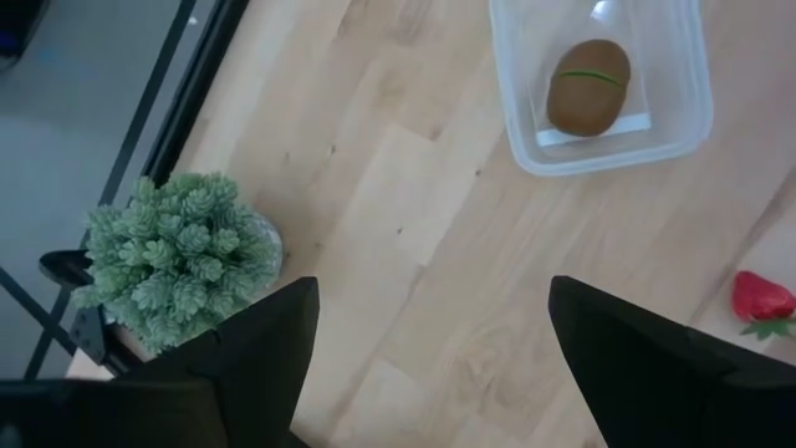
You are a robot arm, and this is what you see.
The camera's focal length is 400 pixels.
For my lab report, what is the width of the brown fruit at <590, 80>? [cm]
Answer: ~5.0 centimeters
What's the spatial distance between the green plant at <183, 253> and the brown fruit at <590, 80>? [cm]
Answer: ~30.8 centimeters
